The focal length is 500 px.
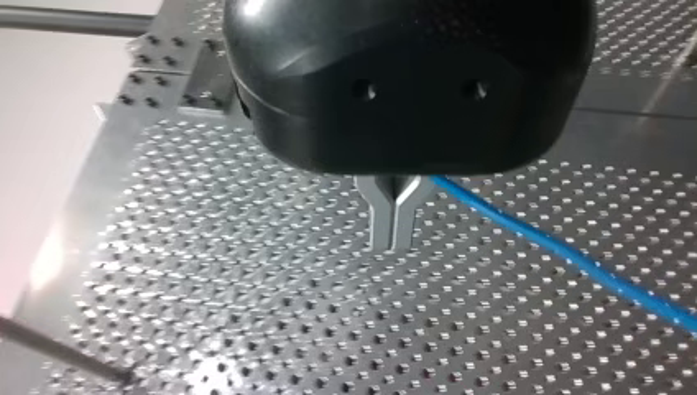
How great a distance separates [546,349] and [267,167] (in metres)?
0.295

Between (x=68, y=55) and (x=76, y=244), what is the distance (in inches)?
12.00

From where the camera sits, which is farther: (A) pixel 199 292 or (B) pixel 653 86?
(B) pixel 653 86

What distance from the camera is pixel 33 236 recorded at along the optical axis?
487 millimetres

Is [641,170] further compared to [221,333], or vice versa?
[641,170]

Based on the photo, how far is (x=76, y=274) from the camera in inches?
17.37

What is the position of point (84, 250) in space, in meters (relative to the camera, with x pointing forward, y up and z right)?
(0.452, -0.034, -0.243)

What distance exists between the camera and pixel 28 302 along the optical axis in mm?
431

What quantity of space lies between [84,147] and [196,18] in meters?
0.196

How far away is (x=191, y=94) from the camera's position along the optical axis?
53.0 cm

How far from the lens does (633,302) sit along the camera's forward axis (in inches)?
15.84

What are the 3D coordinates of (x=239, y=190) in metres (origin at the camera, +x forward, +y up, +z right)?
(0.474, 0.022, -0.109)

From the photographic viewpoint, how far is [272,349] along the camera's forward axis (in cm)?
40.0

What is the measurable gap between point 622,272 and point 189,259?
0.368 metres

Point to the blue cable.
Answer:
(576, 262)

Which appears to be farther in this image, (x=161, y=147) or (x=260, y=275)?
(x=161, y=147)

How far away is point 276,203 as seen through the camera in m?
0.466

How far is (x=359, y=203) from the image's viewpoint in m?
0.460
